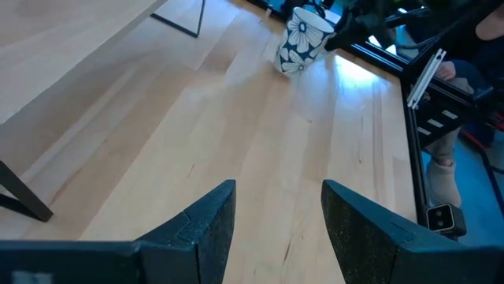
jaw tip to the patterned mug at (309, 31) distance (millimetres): 430
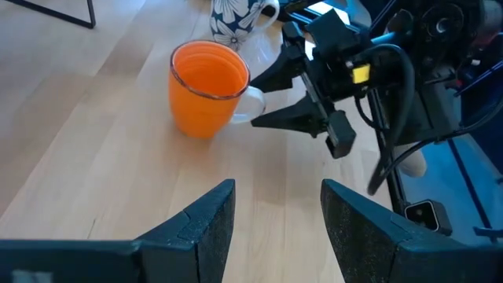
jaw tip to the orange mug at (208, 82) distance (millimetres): 241
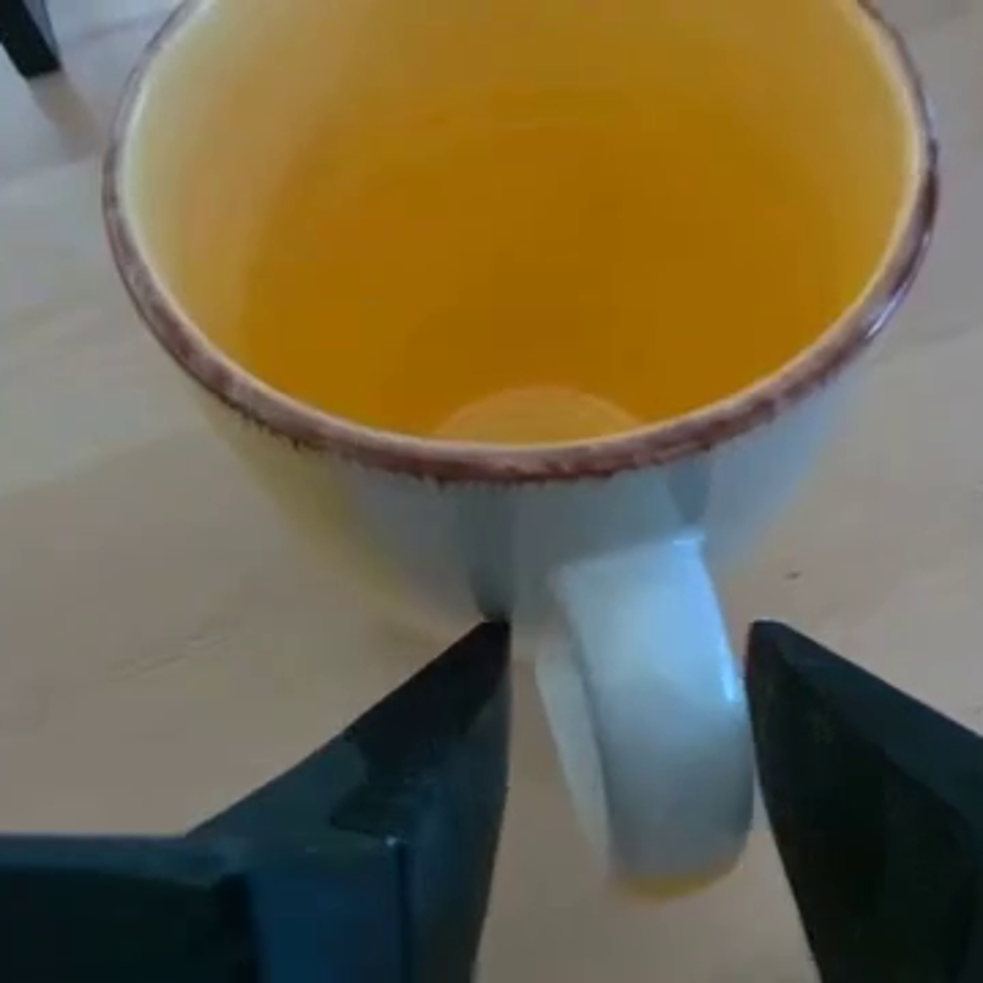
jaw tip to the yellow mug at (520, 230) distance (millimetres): 66
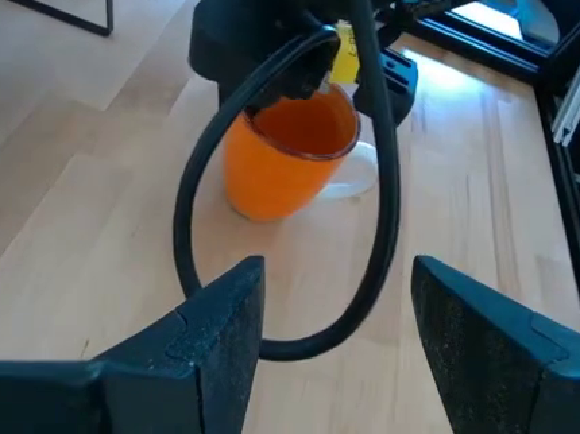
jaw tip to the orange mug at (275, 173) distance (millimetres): 185
